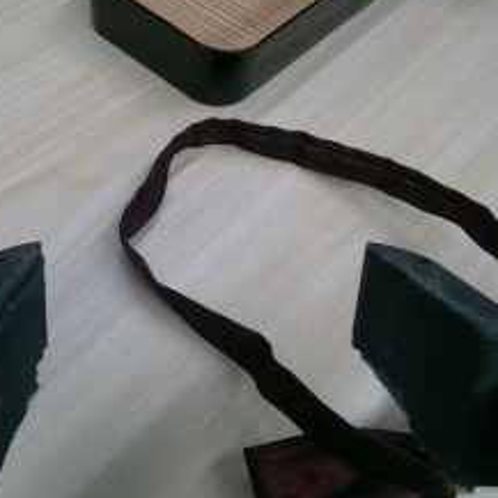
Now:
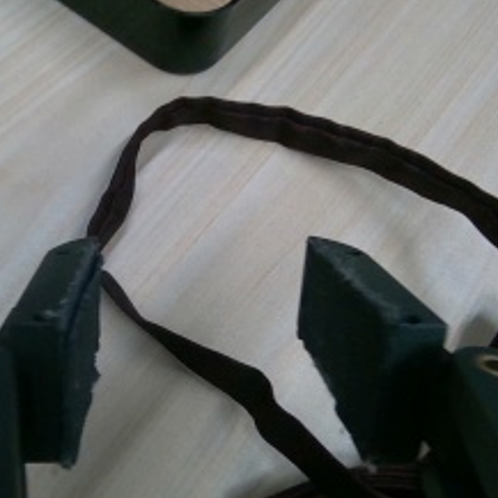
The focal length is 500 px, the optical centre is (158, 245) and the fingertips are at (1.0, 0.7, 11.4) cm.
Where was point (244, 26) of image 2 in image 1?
[271, 70]
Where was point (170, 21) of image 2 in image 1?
[206, 59]
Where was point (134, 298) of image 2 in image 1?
[158, 275]
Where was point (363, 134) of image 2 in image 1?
[367, 154]
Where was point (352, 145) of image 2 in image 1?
[358, 165]
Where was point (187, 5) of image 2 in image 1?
[221, 46]
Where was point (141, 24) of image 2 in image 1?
[182, 65]
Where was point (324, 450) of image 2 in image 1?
[326, 409]
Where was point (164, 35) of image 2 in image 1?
[200, 71]
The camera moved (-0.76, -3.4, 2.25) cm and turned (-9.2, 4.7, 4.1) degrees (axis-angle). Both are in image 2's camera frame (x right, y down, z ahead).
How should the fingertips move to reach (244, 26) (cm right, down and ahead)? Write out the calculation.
In image 1: (271, 70)
Lens distortion: small
Without the rotation = (271, 70) rotated by (9.2, -4.7, -4.1) degrees = (219, -30)
Parallax in y = -30 - 26 = -56 px
Pixels from centre = -30 - 245 = -275 px
Depth = (focal length × move down - pixels from centre × move ahead) / parallax = (500 × (-3.4) - (-275) × 2.25) / (-56) = (-1700 - (-618.75)) / (-56) = -1081.25 / (-56) = 19.3 cm
Right of the camera = (x - centre x) × depth / focal length = (244 - 158) × 19.3 / 500 = 3.3 cm
Down from the camera = (y - centre y) × depth / focal length = (26 - 245) × 19.3 / 500 = -8.5 cm
Offset = (right, down, depth) - fingertips = (3.3, -8.5, 19.3) - (1.0, 0.7, 11.4) = (2.3, -9.2, 7.9) cm
Would the fingertips close on that exact spot? no
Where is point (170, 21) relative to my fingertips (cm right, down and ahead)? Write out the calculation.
In image 1: (206, 59)
Lens distortion: small
Without the rotation = (206, 59) rotated by (9.2, -4.7, -4.1) degrees = (149, -40)
Parallax in y = -40 - 21 = -61 px
Pixels from centre = -40 - 245 = -285 px
Depth = (focal length × move down - pixels from centre × move ahead) / parallax = (500 × (-3.4) - (-285) × 2.25) / (-61) = (-1700 - (-641.25)) / (-61) = -1058.75 / (-61) = 17.4 cm
Right of the camera = (x - centre x) × depth / focal length = (170 - 158) × 17.4 / 500 = 0.4 cm
Down from the camera = (y - centre y) × depth / focal length = (21 - 245) × 17.4 / 500 = -7.8 cm
Offset = (right, down, depth) - fingertips = (0.4, -7.8, 17.4) - (1.0, 0.7, 11.4) = (-0.6, -8.5, 6.0) cm
Would the fingertips close on that exact spot? no
